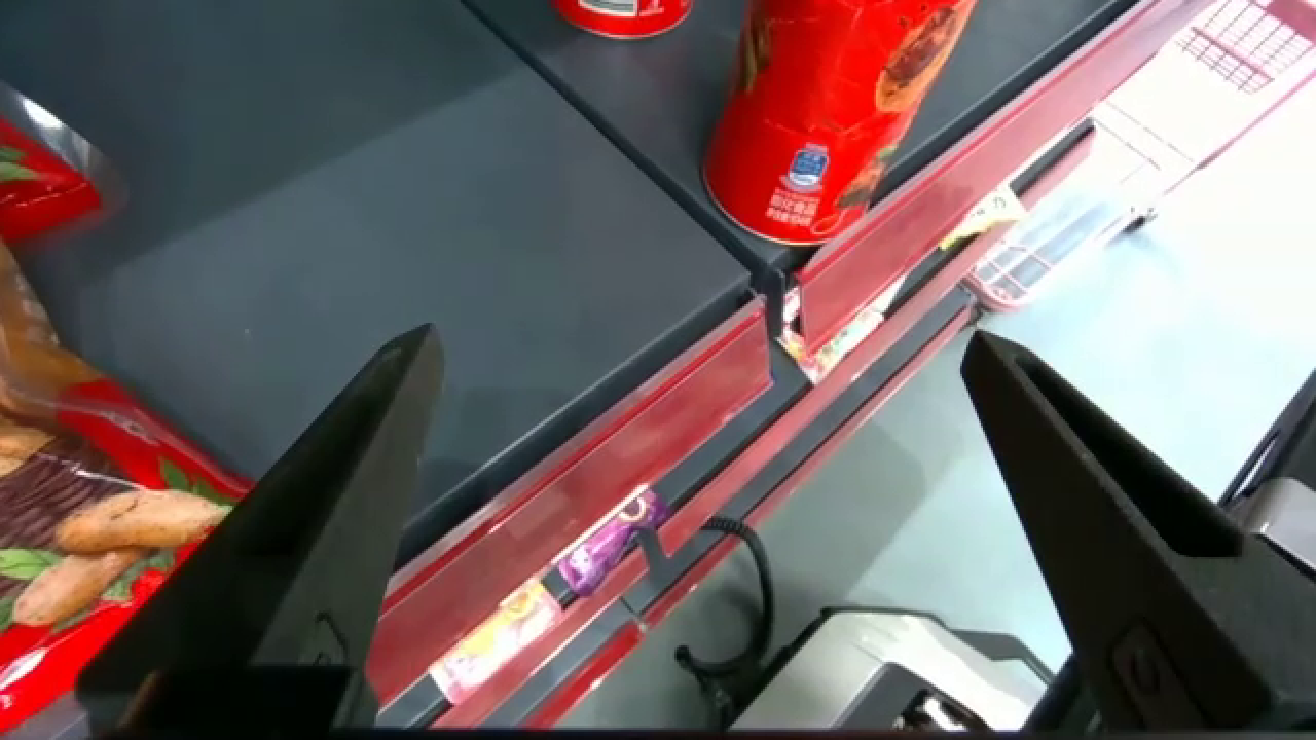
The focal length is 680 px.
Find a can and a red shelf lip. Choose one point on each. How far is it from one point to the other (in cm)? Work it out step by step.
Can: pixel (844, 58), depth ≈ 18.4 cm
Red shelf lip: pixel (449, 586), depth ≈ 19.9 cm
Offset across the image ≈ 18.7 cm
Depth offset = 19.9 - 18.4 = 1.5 cm
Distance = sqrt(offset across the image^2 + depth offset^2) = sqrt(18.7^2 + 1.5^2) = 18.8 cm
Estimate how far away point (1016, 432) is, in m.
0.110
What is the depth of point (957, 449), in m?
1.258
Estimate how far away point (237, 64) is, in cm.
26.4
